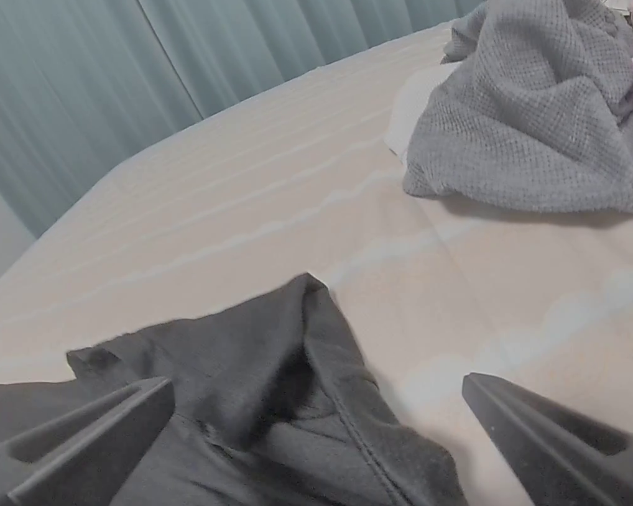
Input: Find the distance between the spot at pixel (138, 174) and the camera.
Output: About 730 mm.
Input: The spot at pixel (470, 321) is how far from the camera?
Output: It's roughly 122 mm from the lens.
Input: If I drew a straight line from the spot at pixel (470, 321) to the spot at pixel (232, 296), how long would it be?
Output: roughly 135 mm
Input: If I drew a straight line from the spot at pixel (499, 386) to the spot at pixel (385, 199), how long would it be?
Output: It's about 148 mm.
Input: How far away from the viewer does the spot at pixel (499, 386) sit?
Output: Close to 80 mm.
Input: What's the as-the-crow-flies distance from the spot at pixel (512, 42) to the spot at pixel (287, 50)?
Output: Best guess: 1270 mm.
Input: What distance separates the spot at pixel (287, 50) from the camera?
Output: I'd say 1165 mm.
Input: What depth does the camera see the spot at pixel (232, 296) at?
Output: I'd say 195 mm.
